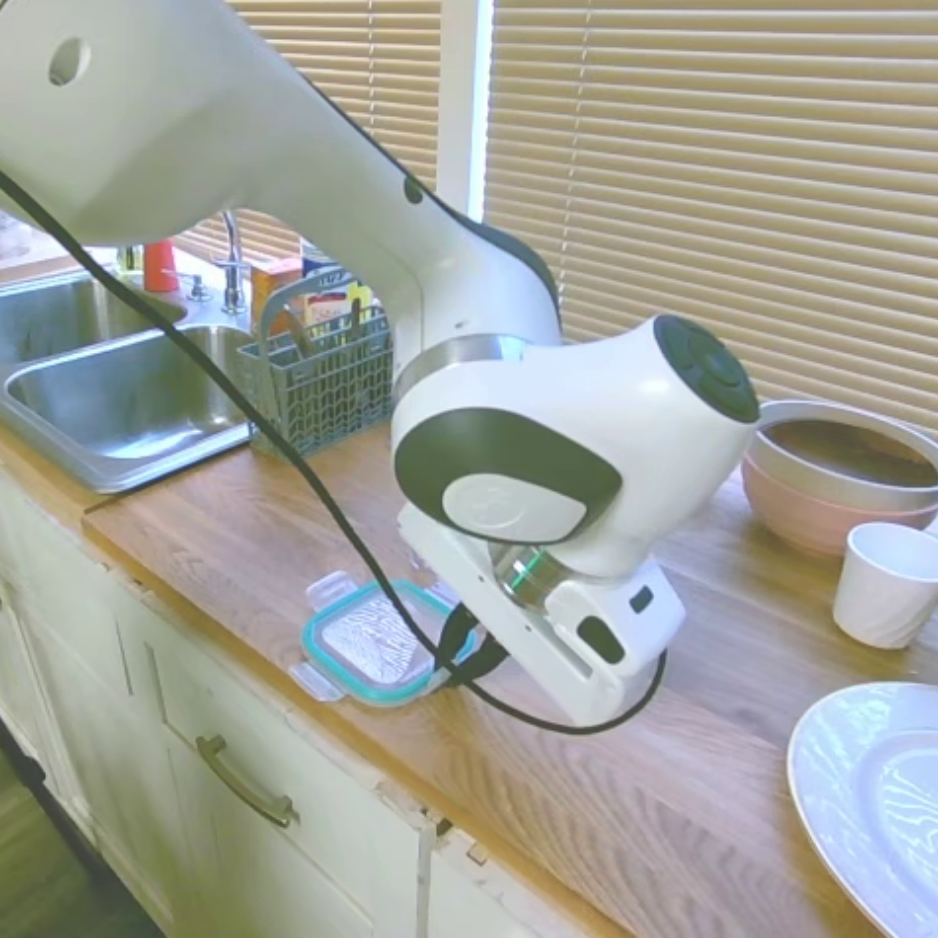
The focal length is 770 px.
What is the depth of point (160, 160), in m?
0.25
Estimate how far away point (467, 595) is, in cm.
53.3
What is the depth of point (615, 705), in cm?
46.4
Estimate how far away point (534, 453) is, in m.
0.35
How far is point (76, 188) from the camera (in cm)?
24.7
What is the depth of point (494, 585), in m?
0.51
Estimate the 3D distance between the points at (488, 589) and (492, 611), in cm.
1.7
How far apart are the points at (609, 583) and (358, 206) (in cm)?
24.6
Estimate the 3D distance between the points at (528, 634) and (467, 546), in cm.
7.0
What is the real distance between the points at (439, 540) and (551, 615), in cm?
10.7
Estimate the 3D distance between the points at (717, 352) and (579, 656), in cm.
21.1
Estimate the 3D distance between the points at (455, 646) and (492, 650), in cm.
3.8
